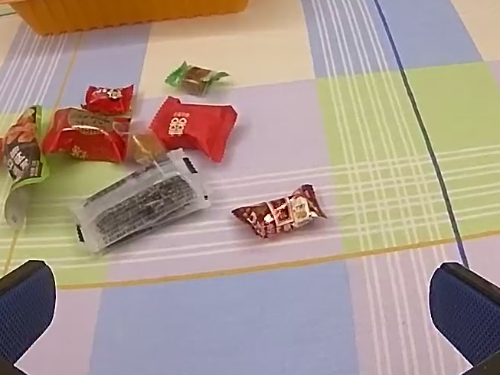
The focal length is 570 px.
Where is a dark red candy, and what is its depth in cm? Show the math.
Location: (281, 210)
Edges: (246, 226), (319, 201)
Span in pixels = sqrt((319 - 246)^2 + (226 - 201)^2) = 77 px
True span ≈ 4.7 cm
Depth = focal length * true span / span in pixels = 570 * 4.7 / 77 = 34.8 cm
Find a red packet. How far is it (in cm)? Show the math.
Location: (192, 128)
Edges: (155, 116), (230, 136)
Span in pixels = sqrt((230 - 155)^2 + (136 - 116)^2) = 78 px
True span ≈ 5.8 cm
Depth = focal length * true span / span in pixels = 570 * 5.8 / 78 = 42.4 cm
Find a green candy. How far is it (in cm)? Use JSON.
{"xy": [196, 76], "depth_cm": 45.3}
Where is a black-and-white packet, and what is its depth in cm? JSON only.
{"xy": [140, 202], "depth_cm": 35.3}
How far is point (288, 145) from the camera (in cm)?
40.7
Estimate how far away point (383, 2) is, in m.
0.53
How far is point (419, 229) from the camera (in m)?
0.34
